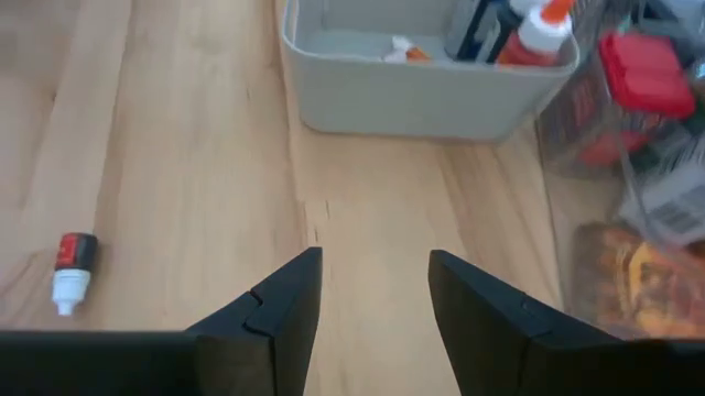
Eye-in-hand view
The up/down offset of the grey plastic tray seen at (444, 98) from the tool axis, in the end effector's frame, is 1.4 inches up.
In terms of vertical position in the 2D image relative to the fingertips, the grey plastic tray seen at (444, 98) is further up.
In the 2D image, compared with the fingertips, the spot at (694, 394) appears lower.
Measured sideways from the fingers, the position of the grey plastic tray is 2.1 inches to the right.
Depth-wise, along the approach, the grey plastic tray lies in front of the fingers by 6.2 inches.
